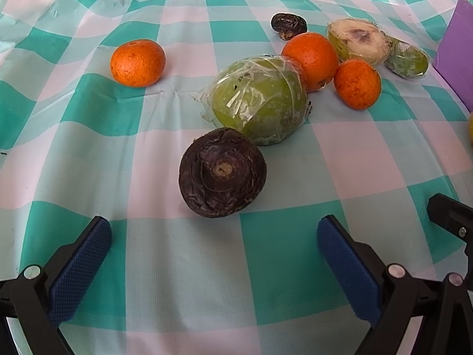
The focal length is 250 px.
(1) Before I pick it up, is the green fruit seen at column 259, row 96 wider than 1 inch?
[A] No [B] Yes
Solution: B
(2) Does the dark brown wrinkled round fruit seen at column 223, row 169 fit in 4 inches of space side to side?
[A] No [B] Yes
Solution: B
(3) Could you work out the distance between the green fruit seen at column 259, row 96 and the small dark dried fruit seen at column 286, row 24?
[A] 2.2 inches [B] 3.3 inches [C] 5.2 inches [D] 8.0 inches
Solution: C
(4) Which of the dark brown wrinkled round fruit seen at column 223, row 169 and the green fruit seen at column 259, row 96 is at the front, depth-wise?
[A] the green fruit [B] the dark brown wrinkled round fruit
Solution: B
